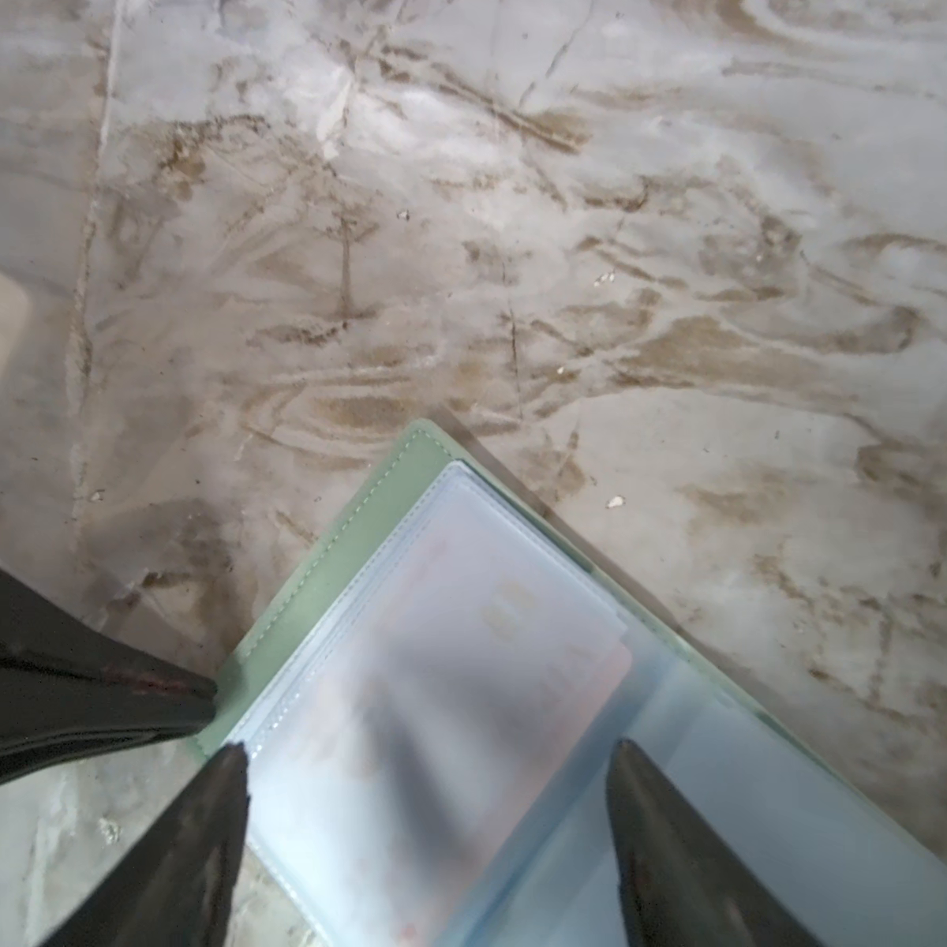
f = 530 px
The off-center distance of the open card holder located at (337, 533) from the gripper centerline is 2 centimeters left.
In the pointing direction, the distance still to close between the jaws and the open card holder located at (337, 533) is 6 centimeters.
